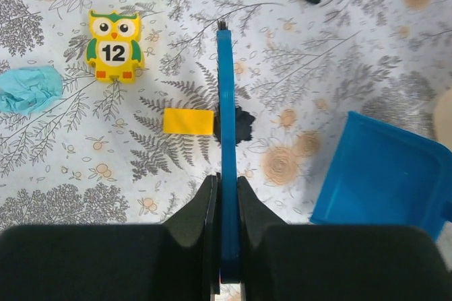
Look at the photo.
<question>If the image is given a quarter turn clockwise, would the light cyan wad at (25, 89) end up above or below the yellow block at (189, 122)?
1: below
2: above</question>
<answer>2</answer>
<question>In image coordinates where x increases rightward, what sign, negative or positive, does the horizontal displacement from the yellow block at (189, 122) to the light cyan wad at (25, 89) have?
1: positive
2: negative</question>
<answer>2</answer>
